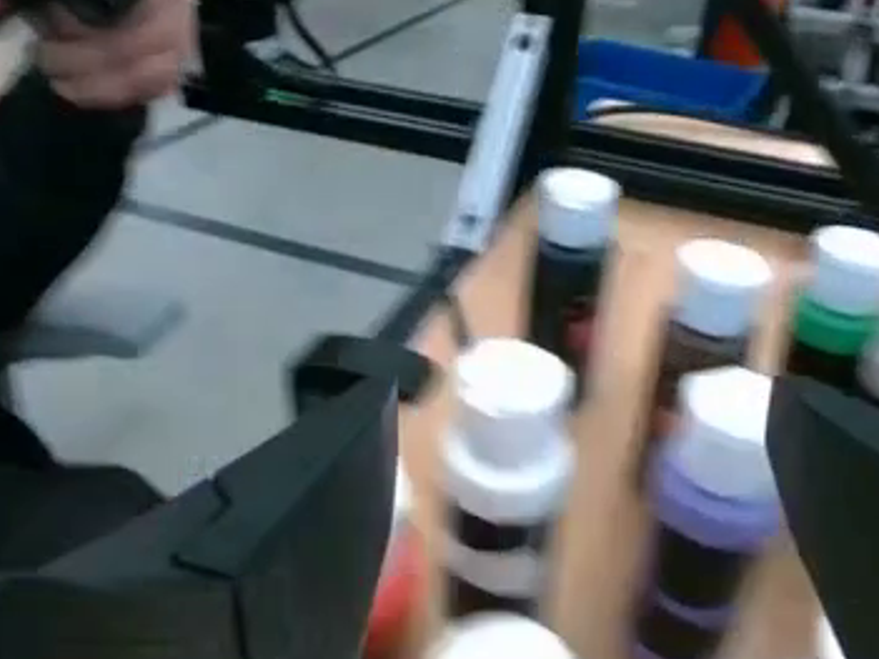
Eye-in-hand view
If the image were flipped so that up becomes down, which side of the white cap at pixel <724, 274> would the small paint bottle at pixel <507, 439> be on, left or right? left
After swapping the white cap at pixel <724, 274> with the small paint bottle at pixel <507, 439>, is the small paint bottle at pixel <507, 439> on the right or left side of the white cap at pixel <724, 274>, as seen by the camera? right
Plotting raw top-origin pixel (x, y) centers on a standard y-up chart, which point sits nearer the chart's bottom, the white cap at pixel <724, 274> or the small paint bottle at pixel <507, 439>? the white cap
